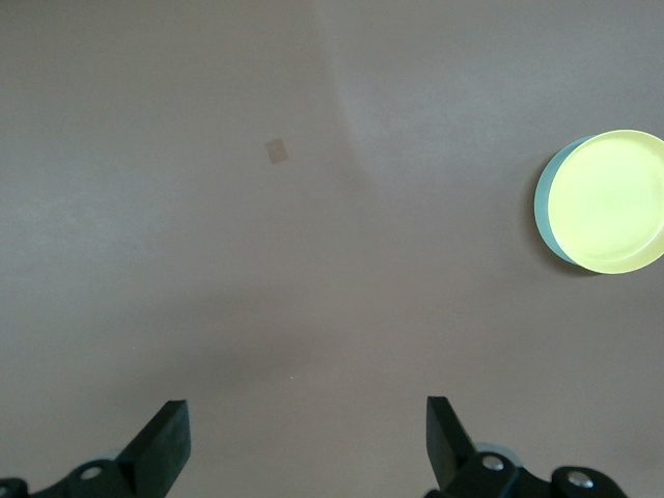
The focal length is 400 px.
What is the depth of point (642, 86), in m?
0.533
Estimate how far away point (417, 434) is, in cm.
58.8
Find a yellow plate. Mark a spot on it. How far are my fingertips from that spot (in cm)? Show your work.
Where the fingertips would meet: pixel (310, 405), depth ≈ 16.4 cm
Yellow plate: pixel (607, 187), depth ≈ 54.4 cm
Ahead = object depth - fingertip depth = 54.4 - 16.4 = 38.0 cm
Right of the fingertips ≈ 38.2 cm
Down from the fingertips ≈ -15.3 cm
Distance = sqrt(ahead^2 + right^2 + down^2) = sqrt(38.0^2 + 38.2^2 + (-15.3)^2) = 56.0 cm
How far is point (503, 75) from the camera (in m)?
0.529
